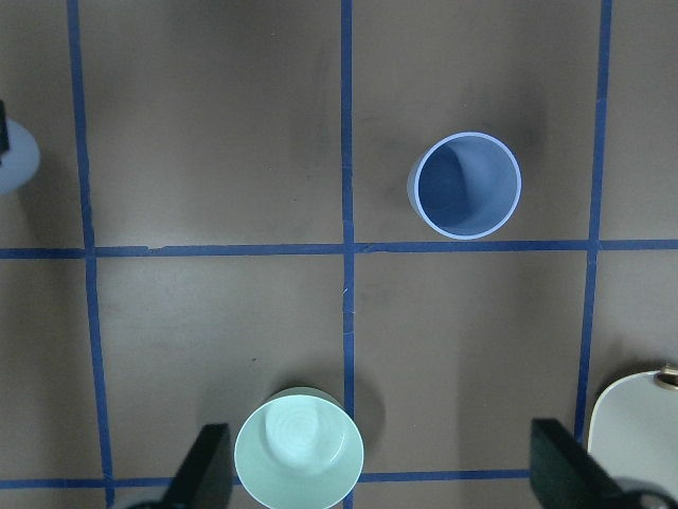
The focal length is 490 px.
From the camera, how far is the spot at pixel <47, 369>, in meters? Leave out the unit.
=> 0.480
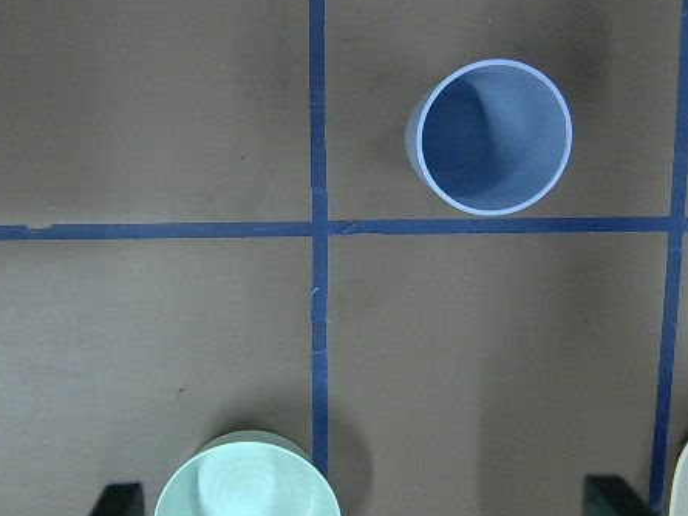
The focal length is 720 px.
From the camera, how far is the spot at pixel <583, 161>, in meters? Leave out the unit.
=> 0.473
